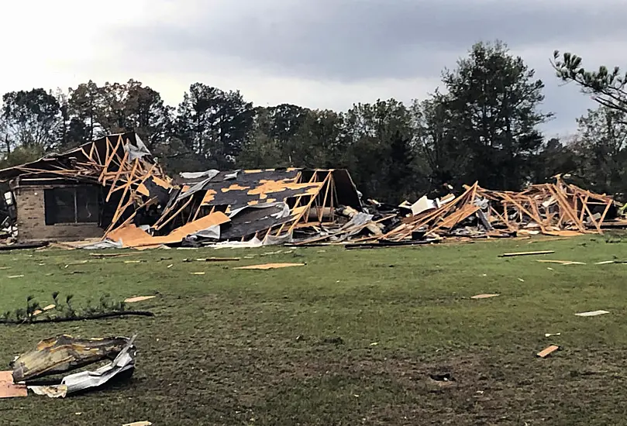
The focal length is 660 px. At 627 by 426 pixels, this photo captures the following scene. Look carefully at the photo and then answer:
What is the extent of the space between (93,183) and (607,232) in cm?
1569

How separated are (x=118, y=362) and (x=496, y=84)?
132 ft

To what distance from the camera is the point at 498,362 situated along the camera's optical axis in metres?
4.23

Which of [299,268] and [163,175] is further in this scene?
[163,175]

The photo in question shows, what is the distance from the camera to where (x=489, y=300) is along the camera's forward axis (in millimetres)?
6688

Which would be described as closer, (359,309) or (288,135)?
(359,309)

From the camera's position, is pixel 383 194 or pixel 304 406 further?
pixel 383 194

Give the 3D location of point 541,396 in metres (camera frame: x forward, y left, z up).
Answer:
(3.54, -1.23, -0.99)

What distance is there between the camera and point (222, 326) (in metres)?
5.66

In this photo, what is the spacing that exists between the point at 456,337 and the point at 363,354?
840 millimetres

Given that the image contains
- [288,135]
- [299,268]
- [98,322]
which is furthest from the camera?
[288,135]

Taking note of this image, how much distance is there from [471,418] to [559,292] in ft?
14.0

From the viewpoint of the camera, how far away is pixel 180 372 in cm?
417

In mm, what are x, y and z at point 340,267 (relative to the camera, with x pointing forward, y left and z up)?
(10398, -429, -865)

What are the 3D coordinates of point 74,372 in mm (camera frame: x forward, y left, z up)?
(4105, 1492, -995)

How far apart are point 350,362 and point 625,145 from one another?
43357mm

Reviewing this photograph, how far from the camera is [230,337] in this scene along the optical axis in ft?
17.1

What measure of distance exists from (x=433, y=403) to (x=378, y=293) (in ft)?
12.6

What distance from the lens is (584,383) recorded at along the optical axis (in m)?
3.73

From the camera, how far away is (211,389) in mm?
3811

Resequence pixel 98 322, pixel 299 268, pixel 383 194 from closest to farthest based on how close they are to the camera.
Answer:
pixel 98 322, pixel 299 268, pixel 383 194

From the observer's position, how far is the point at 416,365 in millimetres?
4230

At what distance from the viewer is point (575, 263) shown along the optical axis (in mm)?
10133
